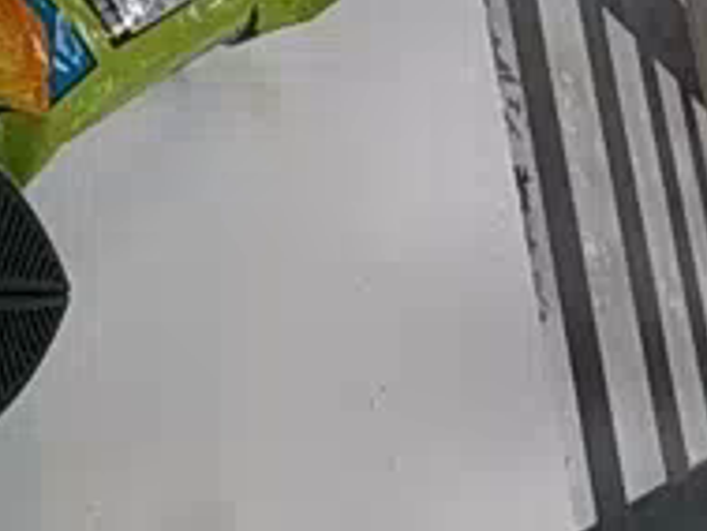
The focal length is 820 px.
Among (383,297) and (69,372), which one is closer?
(69,372)

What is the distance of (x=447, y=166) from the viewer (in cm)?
49.5

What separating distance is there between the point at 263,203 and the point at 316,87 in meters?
0.082

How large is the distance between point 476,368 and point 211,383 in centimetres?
21.7

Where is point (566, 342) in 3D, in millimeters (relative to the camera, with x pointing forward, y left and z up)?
(2755, -707, -258)

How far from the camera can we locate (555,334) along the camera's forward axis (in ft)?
8.791

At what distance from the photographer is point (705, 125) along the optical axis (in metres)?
5.729

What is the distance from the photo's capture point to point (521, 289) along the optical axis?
54.8cm

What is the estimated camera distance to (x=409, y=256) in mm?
436

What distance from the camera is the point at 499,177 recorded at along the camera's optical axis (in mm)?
560

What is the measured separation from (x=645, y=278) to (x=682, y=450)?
0.785 meters

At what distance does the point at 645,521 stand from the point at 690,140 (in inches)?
115.92

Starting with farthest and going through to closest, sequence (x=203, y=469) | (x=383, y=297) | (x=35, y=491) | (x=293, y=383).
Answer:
(x=383, y=297) → (x=293, y=383) → (x=203, y=469) → (x=35, y=491)

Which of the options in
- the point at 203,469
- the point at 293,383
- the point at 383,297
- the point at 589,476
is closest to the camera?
the point at 203,469

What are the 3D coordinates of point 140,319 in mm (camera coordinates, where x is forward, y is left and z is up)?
(275, 73, -19)

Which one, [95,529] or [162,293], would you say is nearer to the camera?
[95,529]

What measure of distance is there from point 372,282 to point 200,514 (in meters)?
0.159

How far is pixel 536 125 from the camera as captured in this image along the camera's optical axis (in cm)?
295.1

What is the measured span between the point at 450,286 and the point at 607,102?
11.673 ft

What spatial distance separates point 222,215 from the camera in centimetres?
32.1

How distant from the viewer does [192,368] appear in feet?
0.955

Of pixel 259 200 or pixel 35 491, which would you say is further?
pixel 259 200

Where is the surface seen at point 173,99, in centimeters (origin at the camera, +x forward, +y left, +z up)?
(31.3, 7.0, 6.4)
